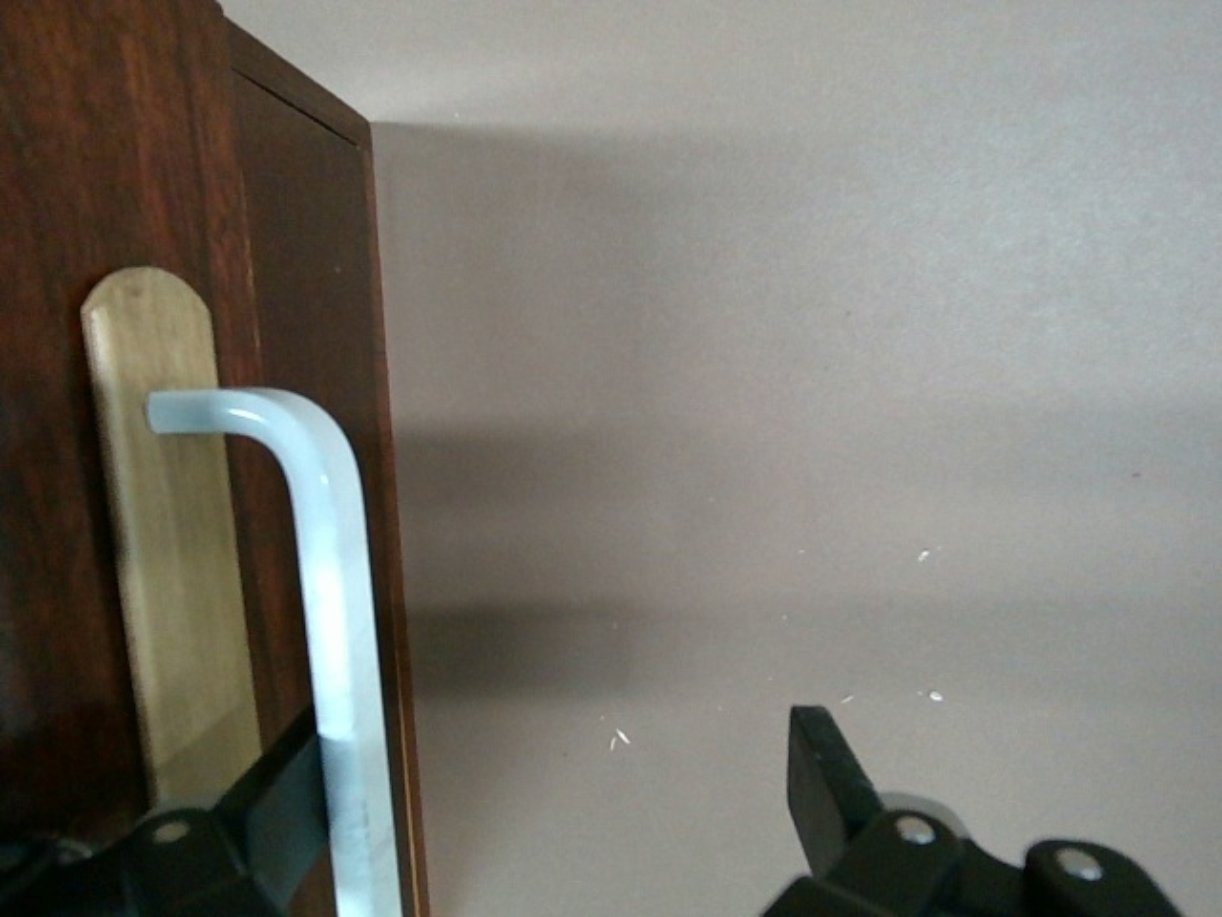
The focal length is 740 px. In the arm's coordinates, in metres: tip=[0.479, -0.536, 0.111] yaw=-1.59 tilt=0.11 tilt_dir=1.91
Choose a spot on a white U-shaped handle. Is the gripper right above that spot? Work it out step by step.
White U-shaped handle: at (287, 421)
Where the gripper would land: (622, 588)
Gap right in the picture ≈ -0.039 m
Gap up in the picture ≈ 0.075 m
Picture right, in the arm's axes = (cos(yaw), sin(yaw)) = (cos(-1.59), sin(-1.59)) = (-0.019, -1.000)
Picture up, in the arm's axes = (-sin(yaw), cos(yaw)) = (1.000, -0.019)
Move = gap right × picture right + gap up × picture up = -0.039 × (-0.019, -1.000) + 0.075 × (1.000, -0.019) = (0.076, 0.038) m
Target = tip + move = (0.479, -0.536) + (0.076, 0.038) = (0.555, -0.498) m
Distance to move = √(0.076² + 0.038²) = 0.085 m
Lined up (within 0.02 m)? 0.085 ≥ 0.02, so no
